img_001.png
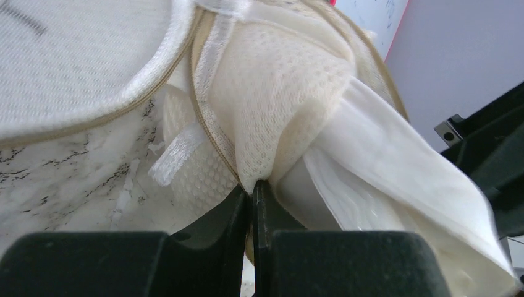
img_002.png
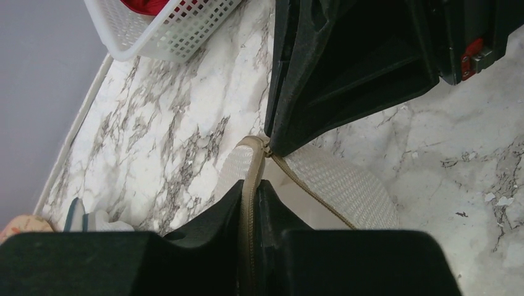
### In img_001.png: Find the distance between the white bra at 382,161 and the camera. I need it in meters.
0.100

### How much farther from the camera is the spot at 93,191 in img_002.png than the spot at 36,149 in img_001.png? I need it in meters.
0.358

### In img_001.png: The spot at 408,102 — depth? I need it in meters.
0.697

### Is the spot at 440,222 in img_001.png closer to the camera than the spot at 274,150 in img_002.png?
yes

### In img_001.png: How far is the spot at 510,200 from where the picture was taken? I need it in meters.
0.111

